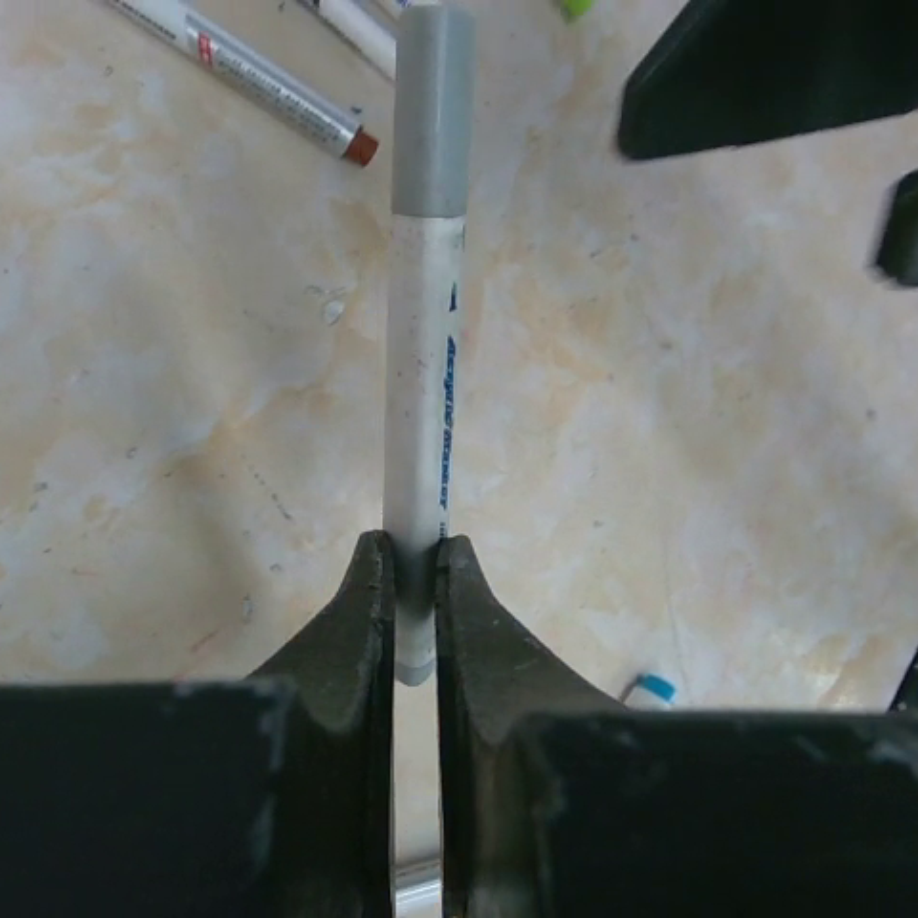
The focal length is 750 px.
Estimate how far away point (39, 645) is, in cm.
17.2
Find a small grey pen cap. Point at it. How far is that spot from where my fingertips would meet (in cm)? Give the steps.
Where the fingertips would meet: pixel (421, 556), depth: about 14.9 cm
Small grey pen cap: pixel (435, 81), depth: about 11.5 cm
Forward = object depth - fingertip depth = 11.5 - 14.9 = -3.4 cm
Right of the fingertips: about 0.2 cm
Down from the fingertips: about -7.8 cm
Distance = sqrt(forward^2 + right^2 + down^2) = sqrt((-3.4)^2 + 0.2^2 + (-7.8)^2) = 8.5 cm
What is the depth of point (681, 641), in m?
0.258
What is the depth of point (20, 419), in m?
0.175
